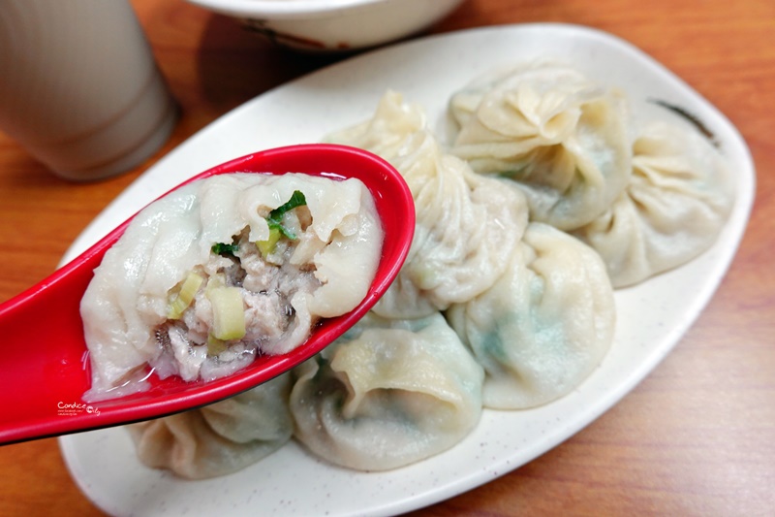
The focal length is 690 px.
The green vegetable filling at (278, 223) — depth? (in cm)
12.6
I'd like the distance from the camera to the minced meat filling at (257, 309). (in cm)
12.4
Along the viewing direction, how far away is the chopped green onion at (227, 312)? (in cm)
12.0
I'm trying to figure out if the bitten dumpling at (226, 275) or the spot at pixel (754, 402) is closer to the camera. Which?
bitten dumpling at (226, 275)
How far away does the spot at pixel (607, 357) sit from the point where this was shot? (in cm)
15.4
